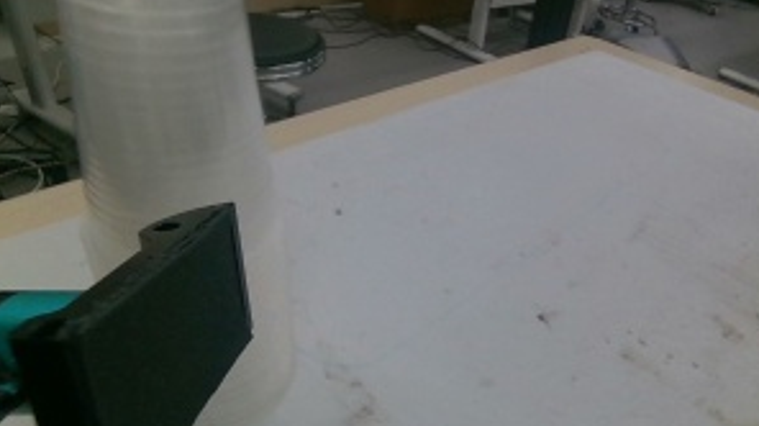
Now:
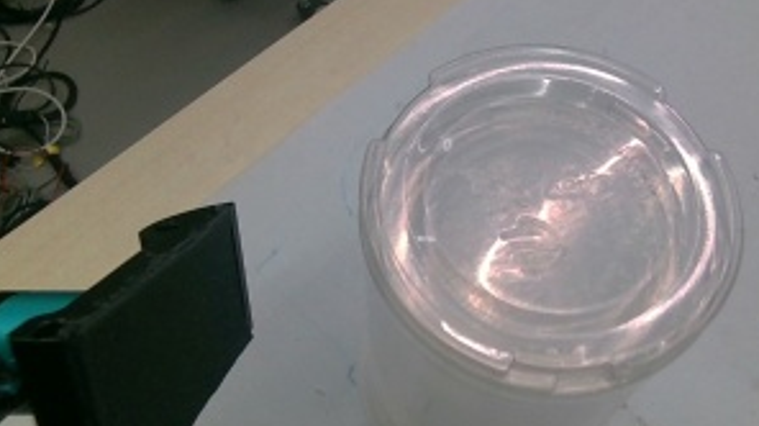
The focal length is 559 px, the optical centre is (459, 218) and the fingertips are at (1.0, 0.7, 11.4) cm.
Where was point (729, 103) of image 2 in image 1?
[512, 211]
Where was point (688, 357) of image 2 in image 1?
[428, 358]
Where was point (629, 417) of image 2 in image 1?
[360, 392]
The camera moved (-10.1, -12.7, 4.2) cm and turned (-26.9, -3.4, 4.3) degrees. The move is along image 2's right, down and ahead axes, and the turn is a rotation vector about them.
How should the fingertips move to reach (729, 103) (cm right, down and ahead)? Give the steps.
In image 1: (512, 211)
Lens distortion: small
Without the rotation = (512, 211) rotated by (26.9, 3.4, -4.3) degrees = (544, -82)
Parallax in x = 544 - 729 = -185 px
Pixels from centre = 544 - 459 = 85 px
Depth = (focal length * move right - pixels from centre * move ahead) / parallax = (559 * (-10.1) - 85 * 4.2) / (-185) = (-5645.9 - 357) / (-185) = -6002.9 / (-185) = 32.4 cm
Right of the camera = (x - centre x) * depth / focal length = (729 - 459) * 32.4 / 559 = 15.6 cm
Down from the camera = (y - centre y) * depth / focal length = (103 - 218) * 32.4 / 559 = -6.7 cm
From the fingertips = (right, down, depth) - fingertips = (15.6, -6.7, 32.4) - (1.0, 0.7, 11.4) = (14.6, -7.4, 21.0) cm
If I closed now, would that point be between the fingertips? no
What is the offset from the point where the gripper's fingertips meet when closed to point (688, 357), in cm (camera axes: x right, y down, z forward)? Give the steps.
In image 1: (428, 358)
Lens distortion: small
Without the rotation = (428, 358) rotated by (26.9, 3.4, -4.3) degrees = (462, 91)
Parallax in y = 91 - 357 = -266 px
Pixels from centre = 91 - 218 = -127 px
Depth = (focal length * move down - pixels from centre * move ahead) / parallax = (559 * (-12.7) - (-127) * 4.2) / (-266) = (-7099.3 - (-533.4)) / (-266) = -6565.9 / (-266) = 24.7 cm
Right of the camera = (x - centre x) * depth / focal length = (688 - 459) * 24.7 / 559 = 10.1 cm
Down from the camera = (y - centre y) * depth / focal length = (357 - 218) * 24.7 / 559 = 6.1 cm
From the fingertips = (right, down, depth) - fingertips = (10.1, 6.1, 24.7) - (1.0, 0.7, 11.4) = (9.1, 5.4, 13.3) cm
If I closed now, would that point be between the fingertips? no
